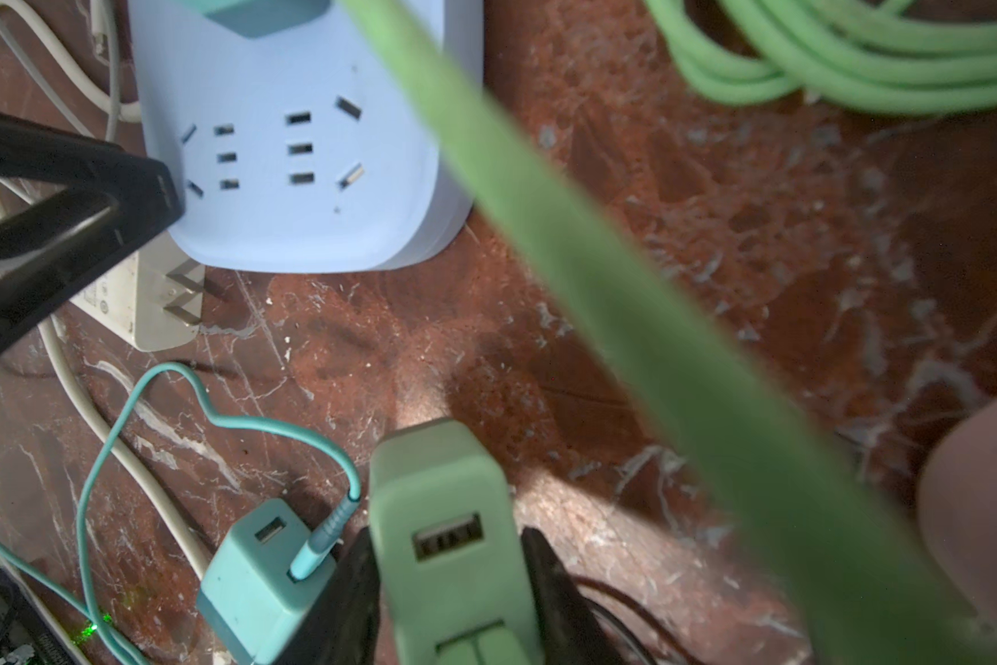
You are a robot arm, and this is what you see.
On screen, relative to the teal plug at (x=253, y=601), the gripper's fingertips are higher.
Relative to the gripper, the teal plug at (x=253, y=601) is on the left.
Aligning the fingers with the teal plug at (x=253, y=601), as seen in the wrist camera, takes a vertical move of 5.8 centimetres down.
